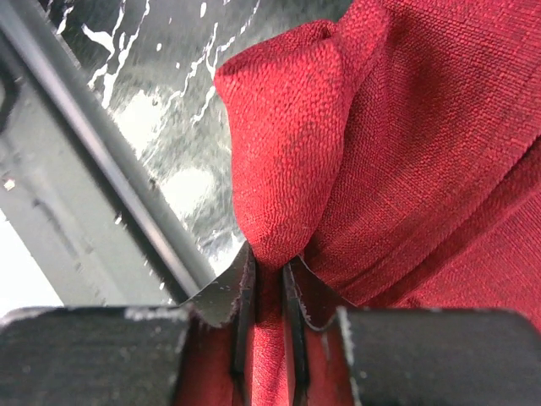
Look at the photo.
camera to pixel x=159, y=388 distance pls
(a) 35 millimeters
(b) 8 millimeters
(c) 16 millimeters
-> a
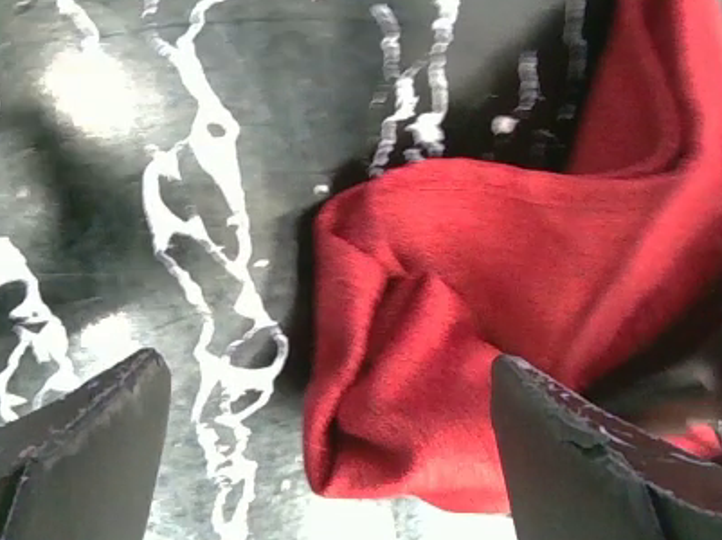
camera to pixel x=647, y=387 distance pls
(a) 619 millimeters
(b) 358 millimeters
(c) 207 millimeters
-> c
